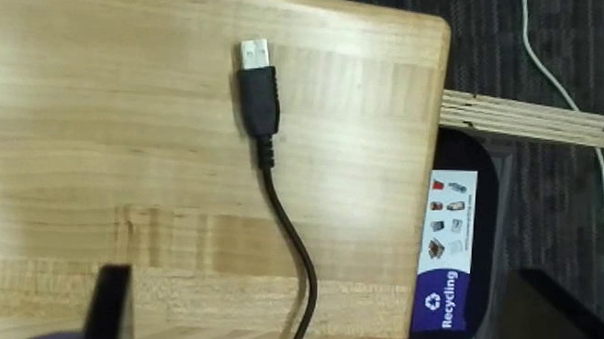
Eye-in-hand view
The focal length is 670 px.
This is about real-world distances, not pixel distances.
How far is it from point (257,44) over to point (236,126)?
4 cm
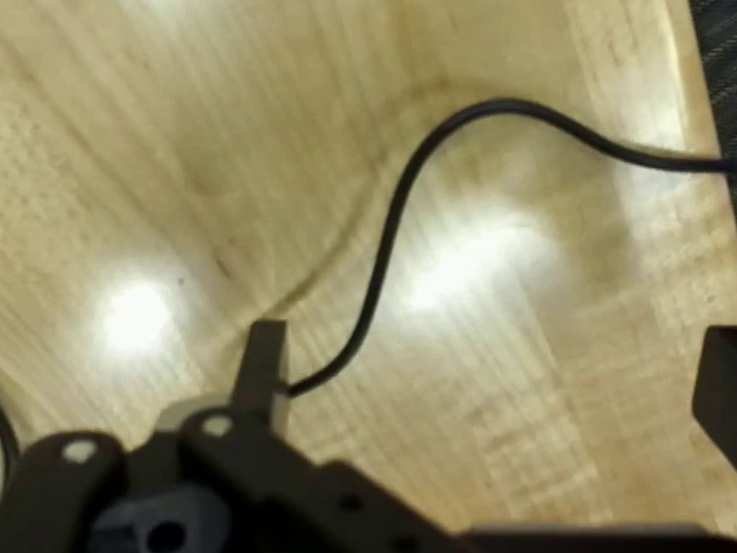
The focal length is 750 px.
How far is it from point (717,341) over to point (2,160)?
15 cm
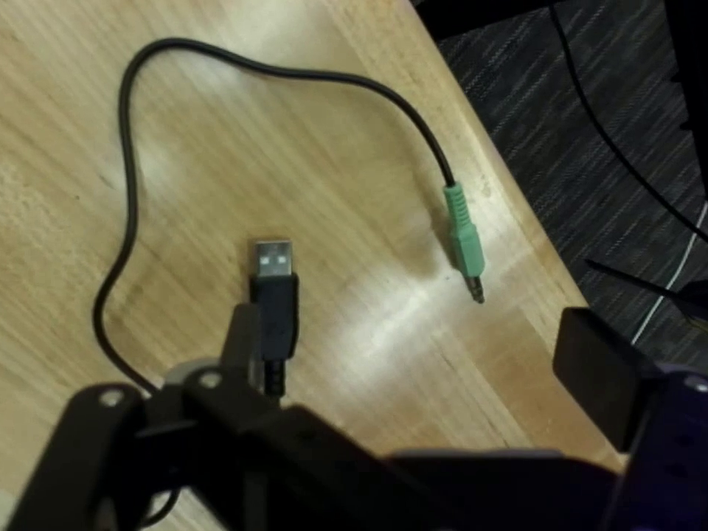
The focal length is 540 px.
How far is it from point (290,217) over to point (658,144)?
149 cm
